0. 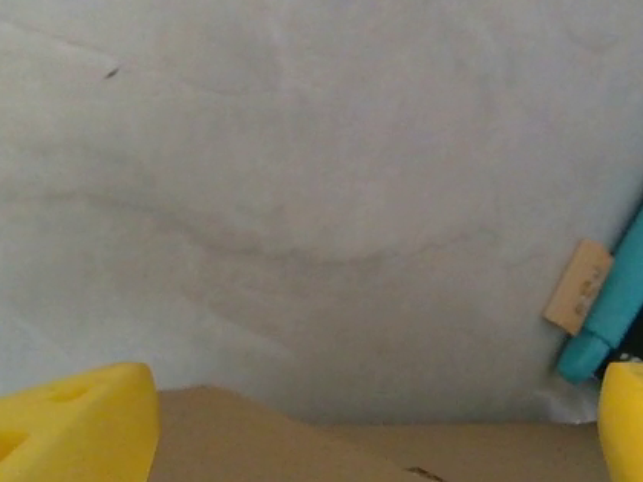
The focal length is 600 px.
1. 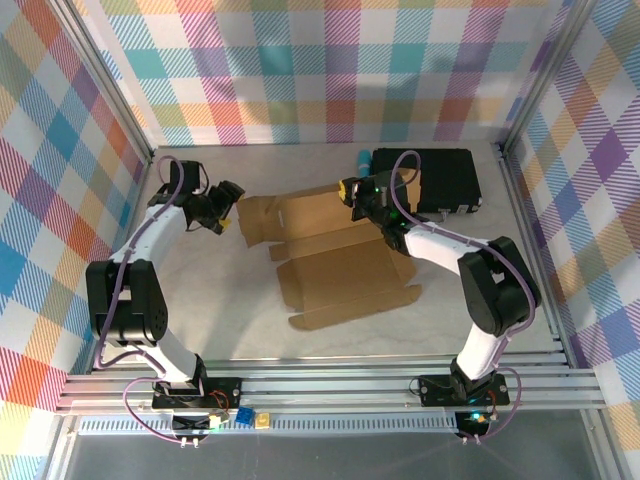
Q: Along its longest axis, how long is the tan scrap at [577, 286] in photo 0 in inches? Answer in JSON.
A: {"estimate_in": 2.5}
